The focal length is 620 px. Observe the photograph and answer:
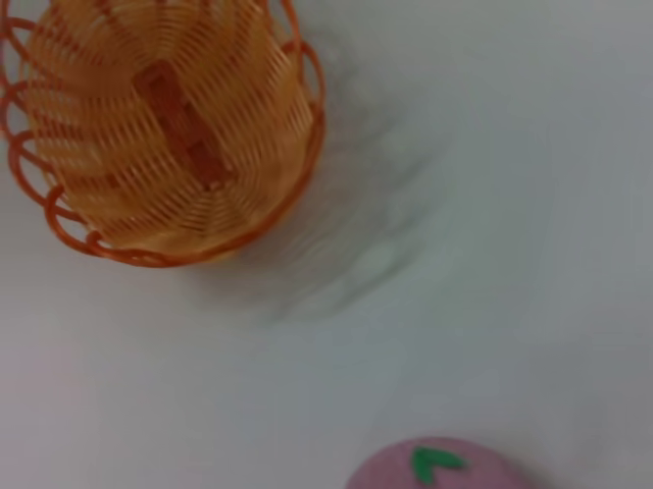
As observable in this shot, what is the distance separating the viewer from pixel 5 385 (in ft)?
0.95

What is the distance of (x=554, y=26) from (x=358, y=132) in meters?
0.11

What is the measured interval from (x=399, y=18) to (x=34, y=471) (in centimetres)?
27.8

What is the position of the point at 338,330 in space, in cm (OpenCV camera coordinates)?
(0.2, 3.7, 27.2)

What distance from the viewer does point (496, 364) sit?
0.26 meters

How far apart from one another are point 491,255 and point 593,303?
0.149 feet

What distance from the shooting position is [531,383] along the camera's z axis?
0.25 m

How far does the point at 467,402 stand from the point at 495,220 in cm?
8.2

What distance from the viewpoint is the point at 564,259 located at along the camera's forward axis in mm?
267

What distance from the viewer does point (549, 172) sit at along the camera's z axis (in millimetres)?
281

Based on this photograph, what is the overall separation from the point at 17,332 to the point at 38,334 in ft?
0.04

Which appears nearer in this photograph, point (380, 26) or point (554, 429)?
point (554, 429)

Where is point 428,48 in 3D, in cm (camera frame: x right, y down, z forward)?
(4.8, -10.0, 31.3)

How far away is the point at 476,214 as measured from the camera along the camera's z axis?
0.28 metres

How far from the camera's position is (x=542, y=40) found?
30.3cm

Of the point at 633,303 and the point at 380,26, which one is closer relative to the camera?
the point at 633,303

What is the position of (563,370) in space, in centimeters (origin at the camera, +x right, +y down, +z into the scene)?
(9.3, 5.0, 25.1)

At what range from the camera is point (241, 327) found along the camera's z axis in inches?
11.04

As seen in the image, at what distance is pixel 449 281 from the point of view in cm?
27.1

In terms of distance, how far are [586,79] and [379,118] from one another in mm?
98
